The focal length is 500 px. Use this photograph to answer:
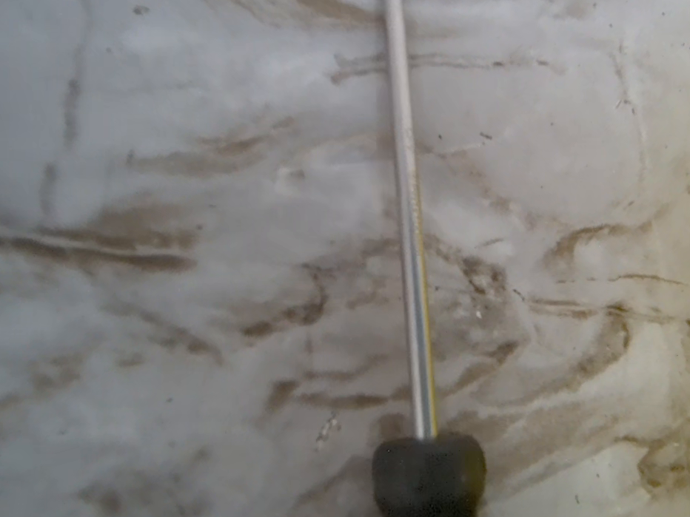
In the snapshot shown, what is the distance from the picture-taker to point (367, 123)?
0.360 ft

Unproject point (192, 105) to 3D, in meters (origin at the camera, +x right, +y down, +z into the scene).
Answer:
(-0.028, -0.028, 0.107)

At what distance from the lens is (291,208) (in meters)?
0.106

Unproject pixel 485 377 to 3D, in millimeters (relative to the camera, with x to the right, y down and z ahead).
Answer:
(31, 24, 104)

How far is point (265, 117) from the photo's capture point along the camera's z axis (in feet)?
0.354

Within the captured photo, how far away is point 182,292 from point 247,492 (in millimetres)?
37

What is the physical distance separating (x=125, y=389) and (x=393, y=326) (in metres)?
0.049

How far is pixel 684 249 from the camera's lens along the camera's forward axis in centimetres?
11.3

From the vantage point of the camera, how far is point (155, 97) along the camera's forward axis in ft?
0.350

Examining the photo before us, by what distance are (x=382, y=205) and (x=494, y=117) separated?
34 millimetres

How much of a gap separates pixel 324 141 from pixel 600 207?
0.067 metres

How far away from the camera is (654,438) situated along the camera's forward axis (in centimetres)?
10.5

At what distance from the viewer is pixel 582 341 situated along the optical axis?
0.107m

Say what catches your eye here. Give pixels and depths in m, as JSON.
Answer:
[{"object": "worktop", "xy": [56, 215], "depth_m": 0.102}, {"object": "screwdriver", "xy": [430, 490], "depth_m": 0.087}]

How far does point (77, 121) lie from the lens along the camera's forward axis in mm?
105
